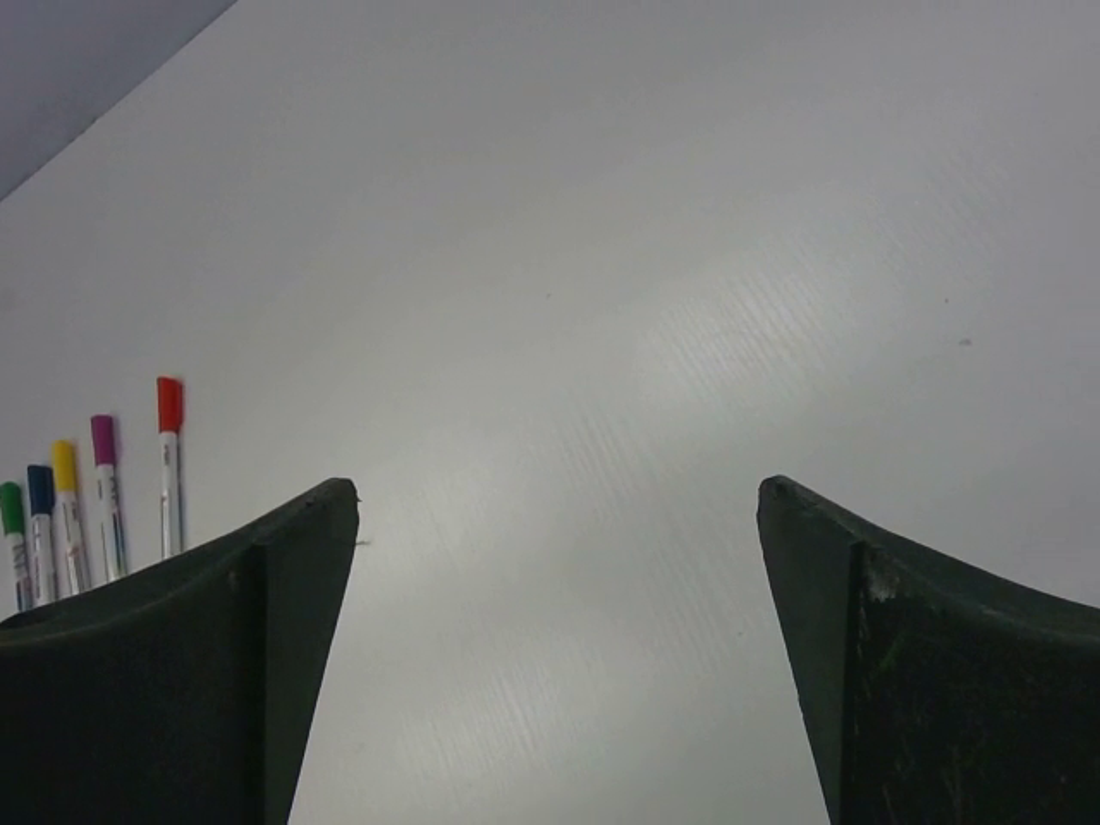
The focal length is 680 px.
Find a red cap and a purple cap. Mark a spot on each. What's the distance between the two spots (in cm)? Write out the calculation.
Red cap: at (169, 391), depth ≈ 45.9 cm
Purple cap: at (100, 421), depth ≈ 47.4 cm
Offset in the image plane ≈ 6.3 cm
Depth offset = 47.4 - 45.9 = 1.5 cm
Distance = sqrt(offset in the image plane^2 + depth offset^2) = sqrt(6.3^2 + 1.5^2) = 6.5 cm
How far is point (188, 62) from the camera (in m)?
0.558
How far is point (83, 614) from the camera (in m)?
0.076
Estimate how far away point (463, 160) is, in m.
0.415
